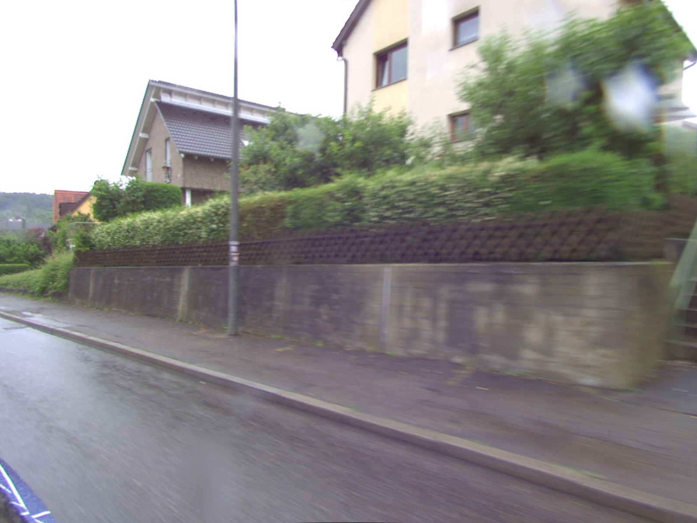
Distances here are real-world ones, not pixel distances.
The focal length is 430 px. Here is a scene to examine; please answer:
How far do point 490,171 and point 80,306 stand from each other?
1431 centimetres

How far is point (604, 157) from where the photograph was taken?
4.87 meters

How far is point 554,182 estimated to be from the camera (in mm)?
5048

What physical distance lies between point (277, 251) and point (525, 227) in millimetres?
4994

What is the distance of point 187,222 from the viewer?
34.7 ft

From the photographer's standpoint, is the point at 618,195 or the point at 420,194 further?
the point at 420,194

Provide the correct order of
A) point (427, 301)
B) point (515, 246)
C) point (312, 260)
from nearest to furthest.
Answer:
point (515, 246)
point (427, 301)
point (312, 260)

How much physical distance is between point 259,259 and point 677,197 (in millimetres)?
6692

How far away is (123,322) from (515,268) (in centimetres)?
1016

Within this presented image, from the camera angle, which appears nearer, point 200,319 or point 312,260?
point 312,260

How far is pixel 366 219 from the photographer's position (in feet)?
24.5

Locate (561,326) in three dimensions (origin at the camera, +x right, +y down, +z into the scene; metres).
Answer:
(2.36, 0.69, 4.80)

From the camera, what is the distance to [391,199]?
6.66 meters

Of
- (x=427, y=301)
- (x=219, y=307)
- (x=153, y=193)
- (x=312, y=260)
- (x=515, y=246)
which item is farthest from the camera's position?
(x=153, y=193)

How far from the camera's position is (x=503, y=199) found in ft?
18.3

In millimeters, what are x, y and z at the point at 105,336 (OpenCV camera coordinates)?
(-5200, 1553, 9340)

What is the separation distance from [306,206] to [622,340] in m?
5.25

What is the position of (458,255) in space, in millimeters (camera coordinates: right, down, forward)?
(1460, -79, 5739)

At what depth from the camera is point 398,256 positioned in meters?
6.38

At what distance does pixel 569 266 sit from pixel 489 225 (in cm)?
103

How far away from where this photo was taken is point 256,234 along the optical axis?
8.93 meters

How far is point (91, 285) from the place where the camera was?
14183 mm

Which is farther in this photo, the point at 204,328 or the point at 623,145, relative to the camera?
the point at 204,328
